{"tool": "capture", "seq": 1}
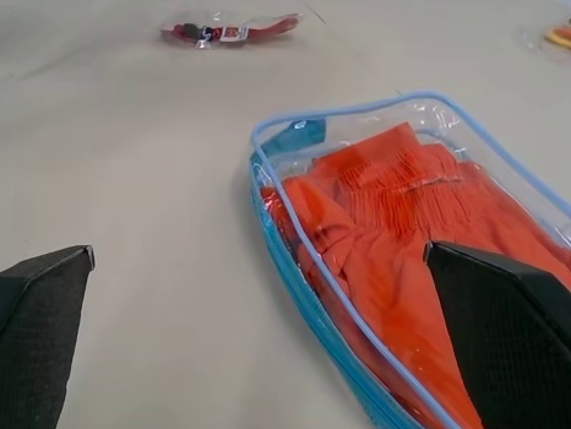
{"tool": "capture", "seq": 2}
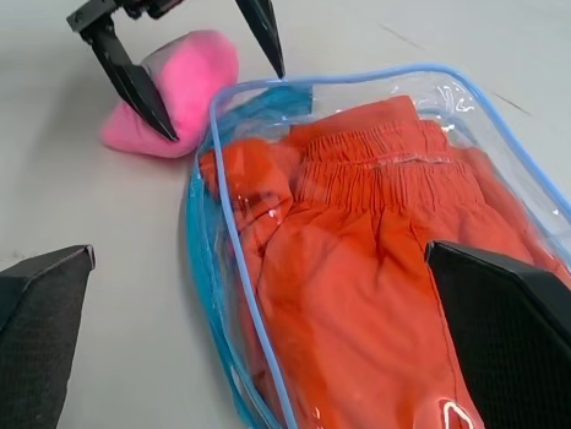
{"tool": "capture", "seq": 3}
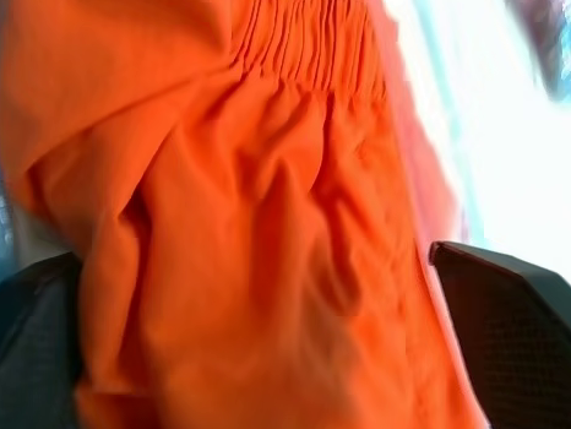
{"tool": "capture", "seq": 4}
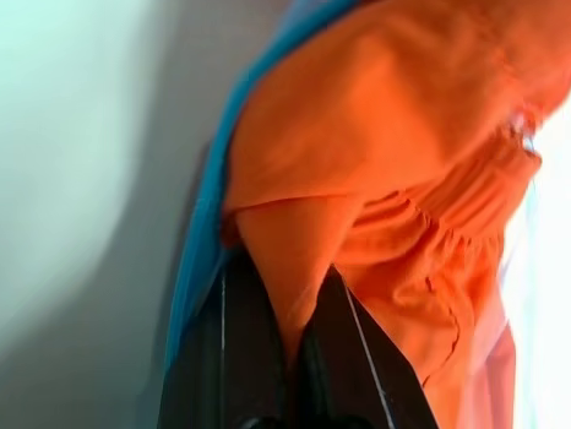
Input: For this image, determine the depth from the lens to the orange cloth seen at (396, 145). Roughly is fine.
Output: 3 inches.
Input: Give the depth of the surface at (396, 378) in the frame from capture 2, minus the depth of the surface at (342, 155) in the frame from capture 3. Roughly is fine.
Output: 3 inches.
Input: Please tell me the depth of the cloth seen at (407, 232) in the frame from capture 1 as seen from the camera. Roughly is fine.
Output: 12 inches.
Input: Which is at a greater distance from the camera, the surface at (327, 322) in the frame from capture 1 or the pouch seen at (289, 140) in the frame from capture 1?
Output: The pouch seen at (289, 140) in the frame from capture 1.
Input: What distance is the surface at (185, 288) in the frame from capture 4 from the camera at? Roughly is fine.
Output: 3 inches.
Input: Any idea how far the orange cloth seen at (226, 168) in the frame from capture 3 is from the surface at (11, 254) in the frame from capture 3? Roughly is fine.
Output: 2 inches.
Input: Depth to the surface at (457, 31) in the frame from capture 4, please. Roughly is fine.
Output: 3 inches.
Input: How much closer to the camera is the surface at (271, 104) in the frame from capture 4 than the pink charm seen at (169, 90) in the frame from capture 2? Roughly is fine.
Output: 8 inches.
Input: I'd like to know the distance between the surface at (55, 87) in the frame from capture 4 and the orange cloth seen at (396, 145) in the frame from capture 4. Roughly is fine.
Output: 2 inches.
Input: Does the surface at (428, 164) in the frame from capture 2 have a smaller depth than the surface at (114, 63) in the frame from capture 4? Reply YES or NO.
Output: NO.
